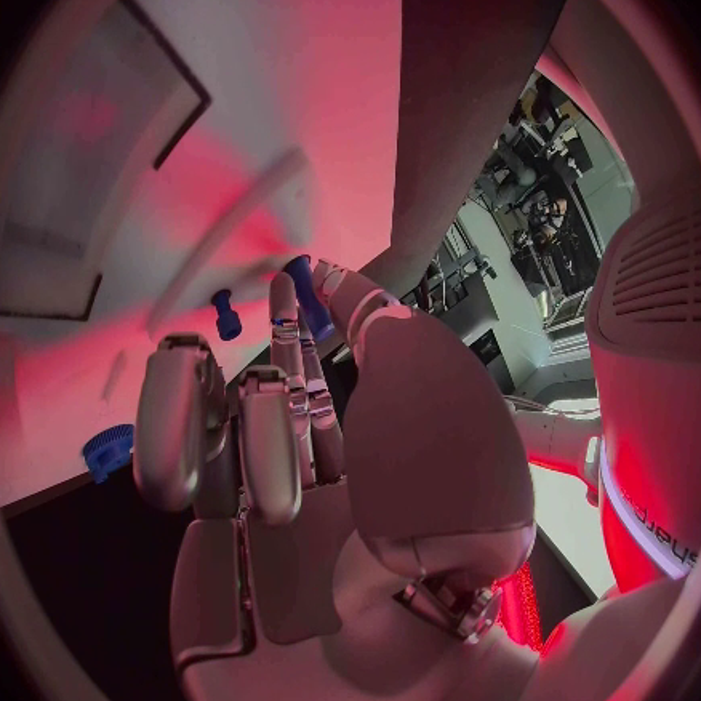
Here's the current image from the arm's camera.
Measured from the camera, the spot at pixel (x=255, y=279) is 5 in away.
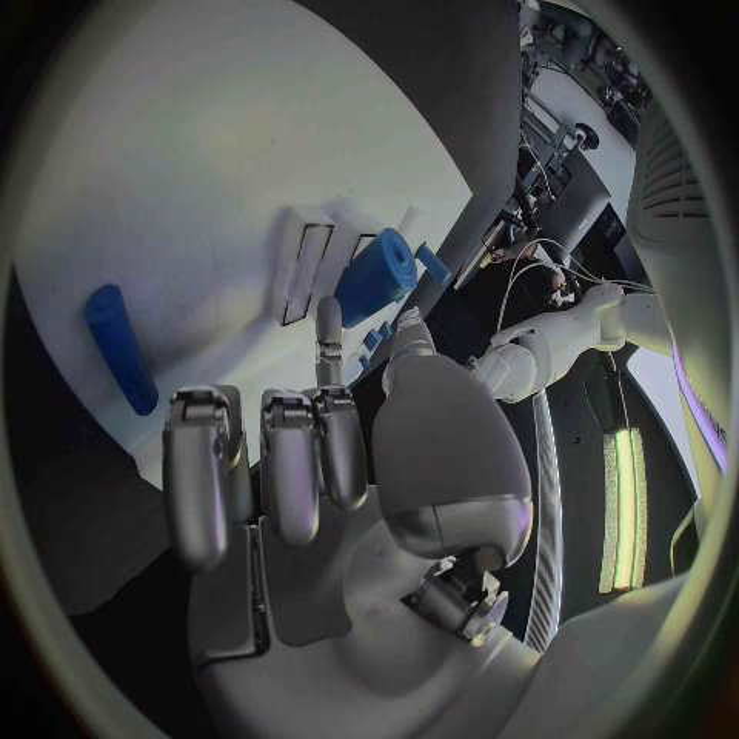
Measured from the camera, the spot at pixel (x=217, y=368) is 4 in away.
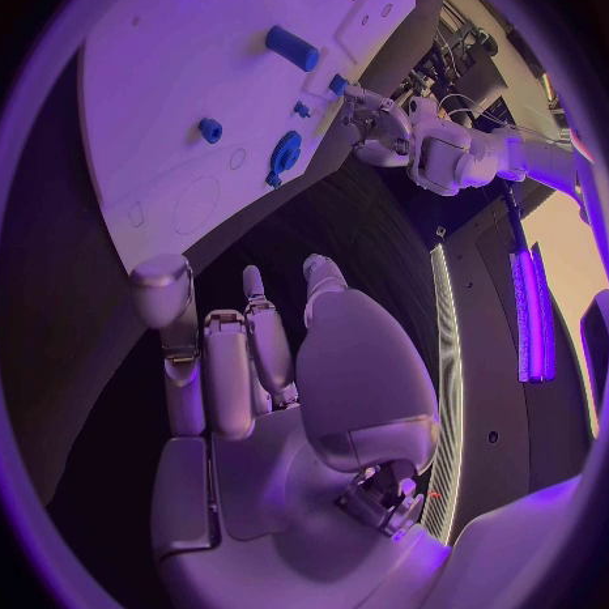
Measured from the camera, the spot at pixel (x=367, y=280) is 47 in away.
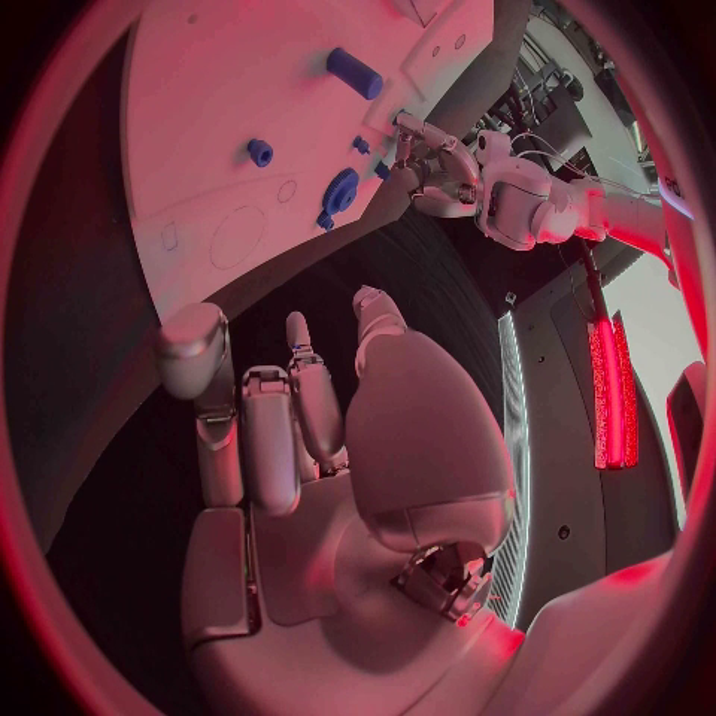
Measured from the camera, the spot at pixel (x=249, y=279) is 10 in away.
